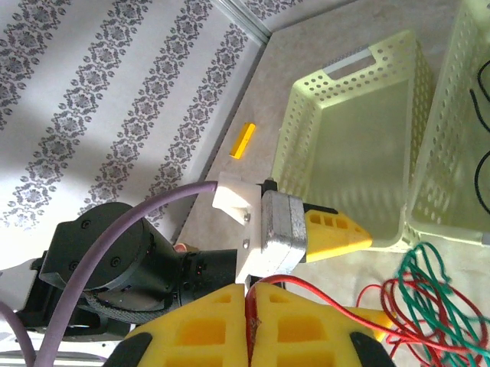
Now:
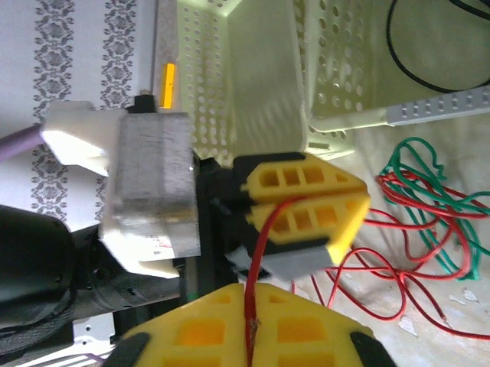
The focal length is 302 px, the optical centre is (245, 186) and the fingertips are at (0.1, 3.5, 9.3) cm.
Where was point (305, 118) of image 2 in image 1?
[405, 217]
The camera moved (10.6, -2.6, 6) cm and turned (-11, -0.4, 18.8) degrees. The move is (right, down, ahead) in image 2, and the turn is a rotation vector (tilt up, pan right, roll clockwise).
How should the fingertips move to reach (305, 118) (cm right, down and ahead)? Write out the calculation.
Same point in image 1: (405, 217)
Lens distortion: small
Without the rotation = (405, 217) rotated by (11, 0.4, -18.8) degrees = (402, 105)
Shift in x = 402 - 305 = 97 px
Pixels from centre = 402 - 245 = 157 px
Depth = (focal length · move right - pixels from centre · move ahead) / shift = (302 · 10.6 - 157 · 6) / 97 = (3201.2 - 942) / 97 = 2259.2 / 97 = 23.3 cm
Right of the camera = (x - centre x) · depth / focal length = (305 - 245) · 23.3 / 302 = 4.6 cm
Down from the camera = (y - centre y) · depth / focal length = (118 - 186) · 23.3 / 302 = -5.2 cm
Offset = (right, down, depth) - fingertips = (4.6, -5.2, 23.3) - (0.1, 3.5, 9.3) = (4.5, -8.7, 14.0) cm
If I closed now, would that point be between the fingertips? no
